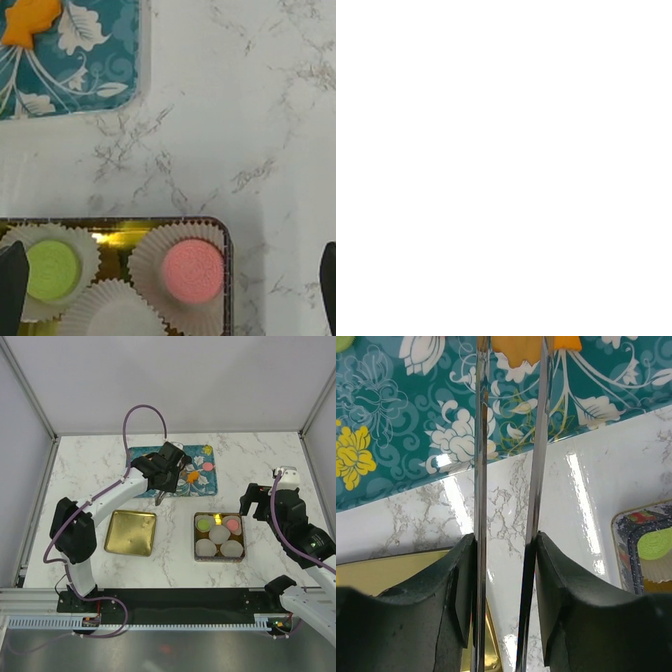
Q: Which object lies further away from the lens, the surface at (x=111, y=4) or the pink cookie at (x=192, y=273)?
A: the surface at (x=111, y=4)
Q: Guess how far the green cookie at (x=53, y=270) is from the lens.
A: approximately 385 millimeters
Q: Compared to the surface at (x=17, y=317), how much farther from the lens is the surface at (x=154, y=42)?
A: approximately 303 millimeters
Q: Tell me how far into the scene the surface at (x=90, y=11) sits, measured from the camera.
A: approximately 461 millimeters
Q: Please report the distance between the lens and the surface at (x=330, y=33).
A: approximately 418 millimeters
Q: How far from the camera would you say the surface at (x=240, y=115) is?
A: approximately 411 millimeters
